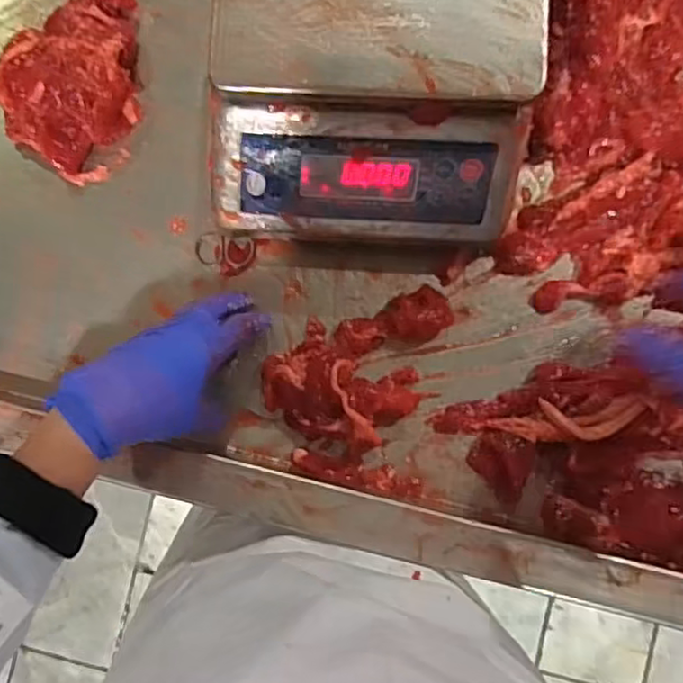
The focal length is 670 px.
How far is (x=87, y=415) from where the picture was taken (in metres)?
0.375

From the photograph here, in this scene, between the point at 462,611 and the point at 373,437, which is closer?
the point at 462,611

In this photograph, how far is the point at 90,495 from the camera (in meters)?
1.308

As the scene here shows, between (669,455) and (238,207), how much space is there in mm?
387

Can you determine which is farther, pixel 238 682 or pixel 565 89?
pixel 565 89

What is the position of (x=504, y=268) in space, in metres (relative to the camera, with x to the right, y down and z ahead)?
(0.127, -0.057, 0.566)

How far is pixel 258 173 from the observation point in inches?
19.66

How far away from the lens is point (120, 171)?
22.02 inches

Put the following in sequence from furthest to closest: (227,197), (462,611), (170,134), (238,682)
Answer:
(170,134) > (227,197) > (462,611) > (238,682)

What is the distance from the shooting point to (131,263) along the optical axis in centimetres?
55.7

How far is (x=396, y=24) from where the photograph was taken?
1.537 ft

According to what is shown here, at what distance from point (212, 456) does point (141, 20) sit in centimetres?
38.0

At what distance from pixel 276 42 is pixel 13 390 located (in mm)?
340

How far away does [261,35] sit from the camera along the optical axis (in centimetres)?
46.2

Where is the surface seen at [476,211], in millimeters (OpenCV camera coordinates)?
(97, -96, 525)

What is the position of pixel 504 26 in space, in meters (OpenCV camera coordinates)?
(0.104, -0.208, 0.476)

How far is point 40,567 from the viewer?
355mm

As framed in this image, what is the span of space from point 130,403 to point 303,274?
0.209 meters

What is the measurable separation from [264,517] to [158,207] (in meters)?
0.274

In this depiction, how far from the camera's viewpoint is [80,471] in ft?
1.238

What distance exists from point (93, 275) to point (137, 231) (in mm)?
53

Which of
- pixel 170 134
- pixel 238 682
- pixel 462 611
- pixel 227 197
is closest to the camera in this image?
pixel 238 682
